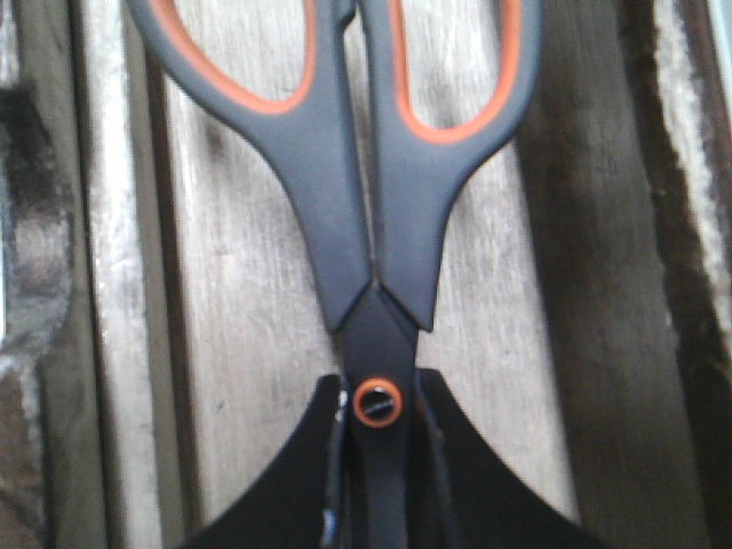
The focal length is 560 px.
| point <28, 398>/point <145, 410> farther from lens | point <145, 410> |
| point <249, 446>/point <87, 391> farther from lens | point <249, 446> |
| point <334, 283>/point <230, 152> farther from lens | point <230, 152> |
